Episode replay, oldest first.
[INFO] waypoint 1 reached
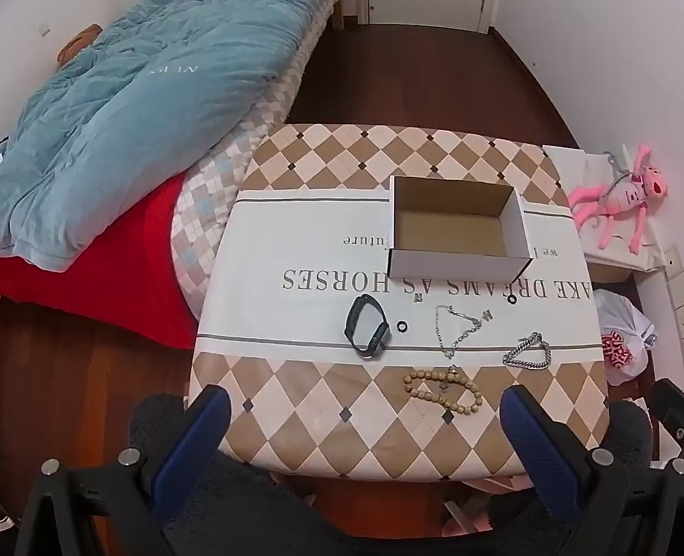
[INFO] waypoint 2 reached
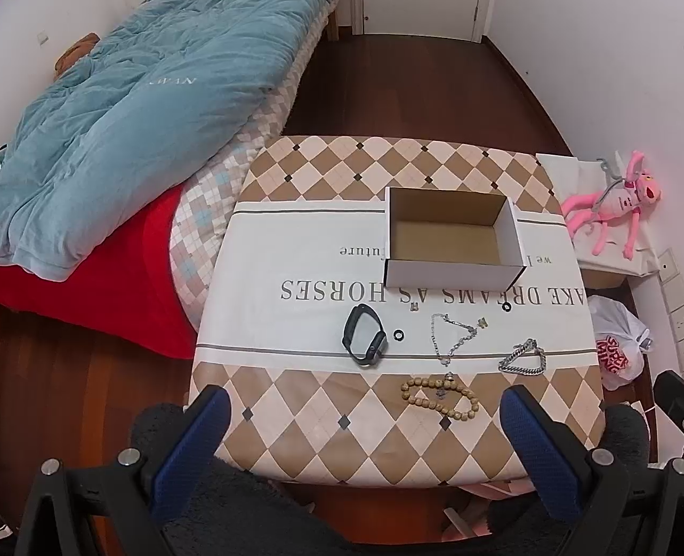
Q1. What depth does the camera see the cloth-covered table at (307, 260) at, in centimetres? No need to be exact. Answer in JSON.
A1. {"value_cm": 47}

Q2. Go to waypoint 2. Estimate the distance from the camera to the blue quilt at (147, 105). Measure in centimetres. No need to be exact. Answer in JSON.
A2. {"value_cm": 43}

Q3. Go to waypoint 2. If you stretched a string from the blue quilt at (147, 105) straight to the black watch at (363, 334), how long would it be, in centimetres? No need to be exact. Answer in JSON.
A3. {"value_cm": 52}

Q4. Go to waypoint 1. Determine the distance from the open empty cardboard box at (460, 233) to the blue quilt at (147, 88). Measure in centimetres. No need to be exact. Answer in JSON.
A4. {"value_cm": 58}

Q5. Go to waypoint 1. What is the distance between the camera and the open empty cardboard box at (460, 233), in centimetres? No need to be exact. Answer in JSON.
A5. {"value_cm": 45}

